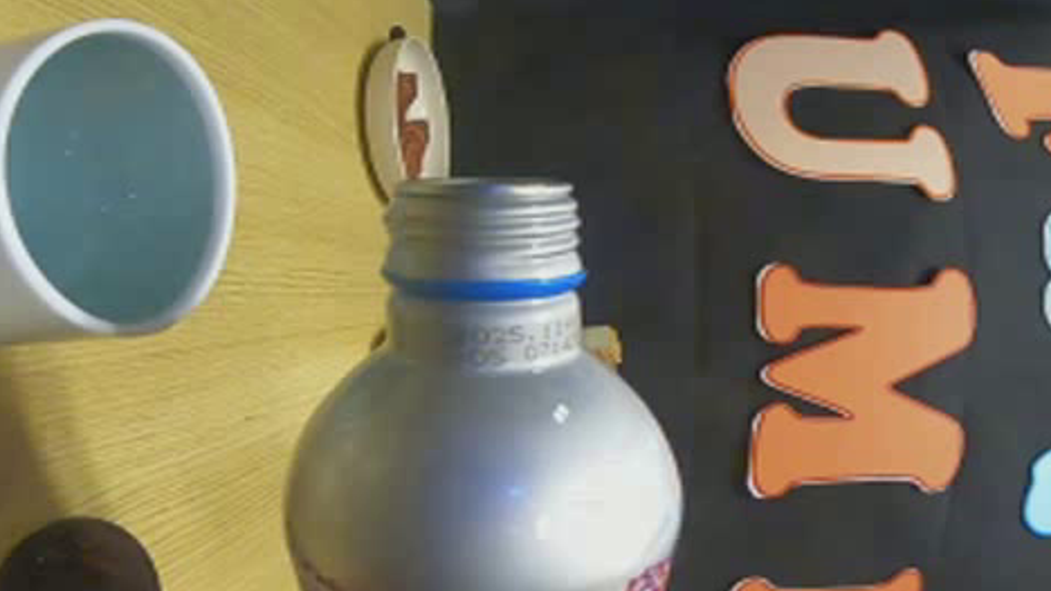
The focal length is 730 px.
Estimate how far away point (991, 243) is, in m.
0.780
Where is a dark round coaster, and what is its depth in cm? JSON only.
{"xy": [77, 589], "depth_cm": 24.8}
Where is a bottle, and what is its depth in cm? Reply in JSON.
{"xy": [488, 477], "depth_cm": 9.8}
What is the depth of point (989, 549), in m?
0.762
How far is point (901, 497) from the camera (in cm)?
79.8
